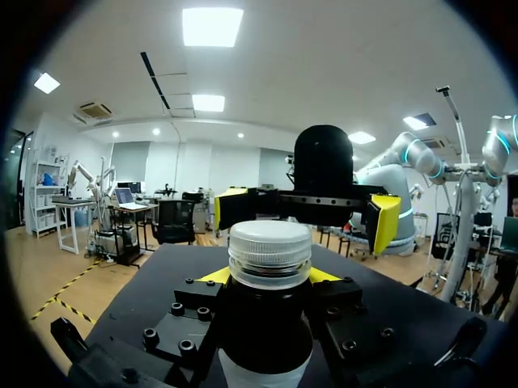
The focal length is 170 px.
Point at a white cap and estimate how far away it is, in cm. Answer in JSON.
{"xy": [270, 250], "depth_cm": 6.8}
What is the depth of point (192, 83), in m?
1.636
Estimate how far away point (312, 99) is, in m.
2.015
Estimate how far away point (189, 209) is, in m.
1.795
